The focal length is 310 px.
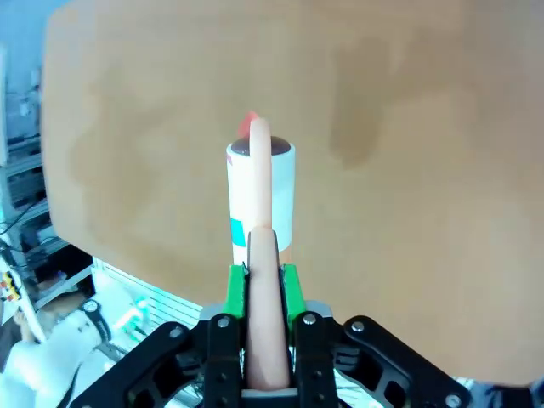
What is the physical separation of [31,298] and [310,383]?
1976 millimetres

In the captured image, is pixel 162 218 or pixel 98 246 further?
pixel 98 246

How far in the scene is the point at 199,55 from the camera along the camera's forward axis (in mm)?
395

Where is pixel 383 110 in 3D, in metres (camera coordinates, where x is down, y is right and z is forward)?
(-0.115, 0.130, 0.330)

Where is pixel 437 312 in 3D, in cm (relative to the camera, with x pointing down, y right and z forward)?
(14.6, 23.6, 38.0)

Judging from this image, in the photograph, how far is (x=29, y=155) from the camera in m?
1.289

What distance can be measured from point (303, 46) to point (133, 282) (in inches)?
27.66

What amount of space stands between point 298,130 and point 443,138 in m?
0.178

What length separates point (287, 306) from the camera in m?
0.120

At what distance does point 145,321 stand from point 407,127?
2.609 ft

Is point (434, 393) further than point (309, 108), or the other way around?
point (309, 108)

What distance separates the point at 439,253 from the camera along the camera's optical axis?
1.167ft

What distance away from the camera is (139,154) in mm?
494

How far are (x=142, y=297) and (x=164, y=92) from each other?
55.8cm

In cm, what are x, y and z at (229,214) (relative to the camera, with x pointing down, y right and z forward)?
(0.7, -6.5, 46.1)

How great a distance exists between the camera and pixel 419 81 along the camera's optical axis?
0.302m

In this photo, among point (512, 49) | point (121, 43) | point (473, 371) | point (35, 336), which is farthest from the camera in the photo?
point (35, 336)

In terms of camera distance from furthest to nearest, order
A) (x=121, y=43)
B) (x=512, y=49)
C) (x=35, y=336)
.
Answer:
(x=35, y=336) → (x=121, y=43) → (x=512, y=49)

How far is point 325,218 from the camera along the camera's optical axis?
40.2 cm

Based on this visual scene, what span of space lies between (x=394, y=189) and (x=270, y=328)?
0.961ft

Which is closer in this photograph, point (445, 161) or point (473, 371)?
point (445, 161)

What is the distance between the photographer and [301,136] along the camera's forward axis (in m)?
0.379

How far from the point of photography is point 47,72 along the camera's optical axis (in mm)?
549
